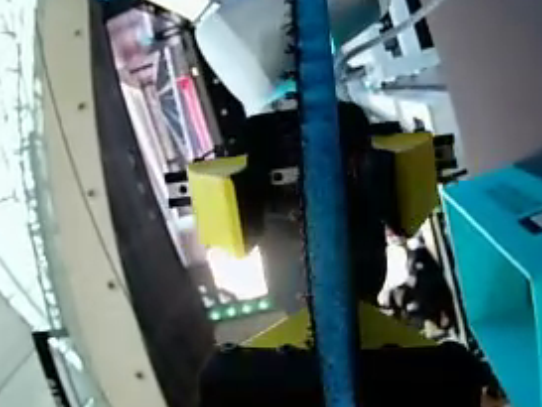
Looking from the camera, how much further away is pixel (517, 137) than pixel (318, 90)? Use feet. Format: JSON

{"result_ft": 1.6}

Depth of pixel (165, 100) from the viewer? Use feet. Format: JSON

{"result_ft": 21.3}

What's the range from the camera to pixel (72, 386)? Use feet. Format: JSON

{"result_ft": 16.4}

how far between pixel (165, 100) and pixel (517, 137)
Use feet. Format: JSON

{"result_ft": 21.2}

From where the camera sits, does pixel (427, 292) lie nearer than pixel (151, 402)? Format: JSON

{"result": true}

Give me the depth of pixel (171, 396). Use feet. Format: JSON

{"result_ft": 19.8}

